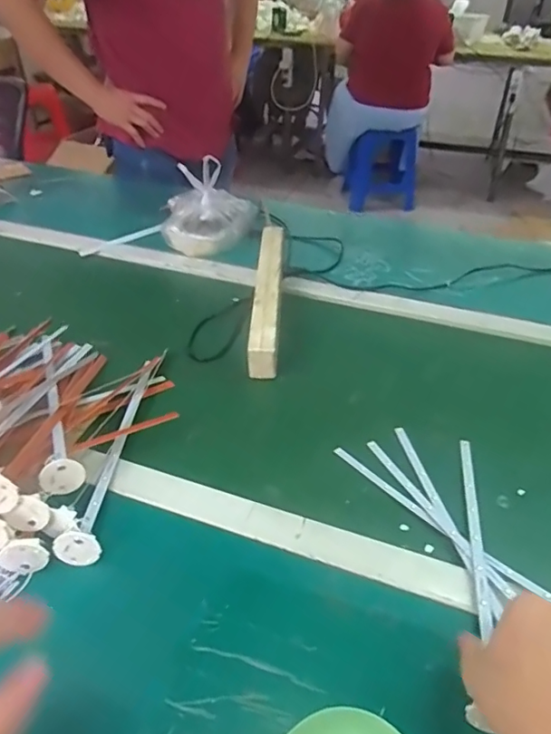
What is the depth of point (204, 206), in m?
0.897
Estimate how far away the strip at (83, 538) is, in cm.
55.6
